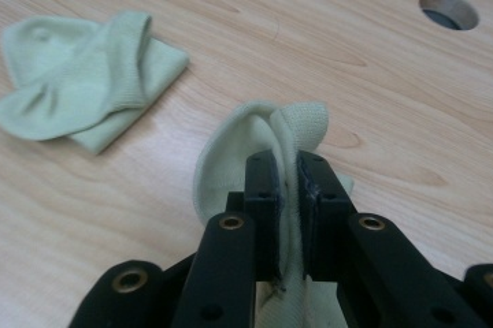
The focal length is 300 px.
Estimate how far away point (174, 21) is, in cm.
20.5
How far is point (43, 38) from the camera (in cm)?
17.1
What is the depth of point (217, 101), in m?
0.176
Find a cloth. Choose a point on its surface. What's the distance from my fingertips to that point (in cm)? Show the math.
Where the fingertips would meet: at (277, 181), depth ≈ 11.2 cm
Cloth: at (92, 71), depth ≈ 16.0 cm
Ahead = object depth - fingertip depth = 16.0 - 11.2 = 4.8 cm
Right of the fingertips ≈ -9.6 cm
Down from the fingertips ≈ -5.6 cm
Distance = √(ahead² + right² + down²) = √(4.8² + (-9.6)² + (-5.6)²) = 12.1 cm
